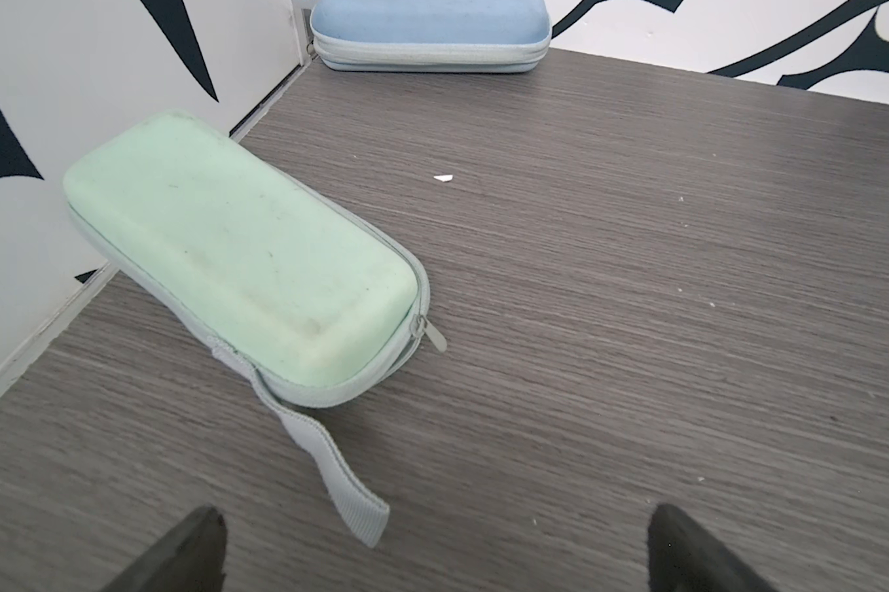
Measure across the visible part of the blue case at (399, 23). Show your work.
Physical span ~ 17.7 cm
Opposite edges: (311, 22), (550, 26)
Span in pixels = sqrt((550 - 311)**2 + (26 - 22)**2) = 239 px
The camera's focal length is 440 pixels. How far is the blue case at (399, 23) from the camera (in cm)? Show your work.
Distance = focal length * physical span / span in pixels = 440 * 17.7 / 239 = 32.6 cm
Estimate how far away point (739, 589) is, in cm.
6.9
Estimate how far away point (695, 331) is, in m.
0.206
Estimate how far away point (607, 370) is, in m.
0.191
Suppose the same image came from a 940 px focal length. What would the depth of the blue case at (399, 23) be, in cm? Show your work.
Distance = focal length * physical span / span in pixels = 940 * 17.7 / 239 = 69.6 cm
